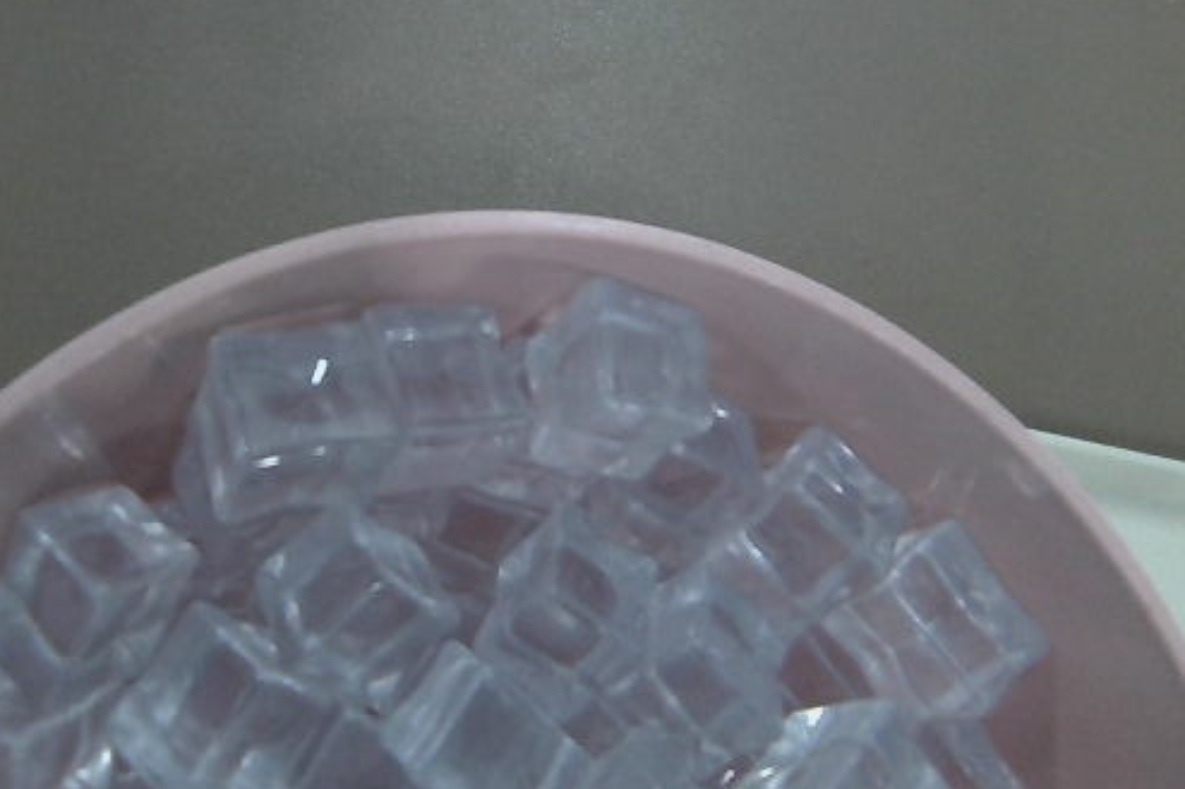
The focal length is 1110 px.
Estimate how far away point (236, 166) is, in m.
0.26
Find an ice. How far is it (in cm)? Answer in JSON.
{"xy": [615, 368], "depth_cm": 16.6}
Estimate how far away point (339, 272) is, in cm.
15.4
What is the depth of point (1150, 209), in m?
0.30
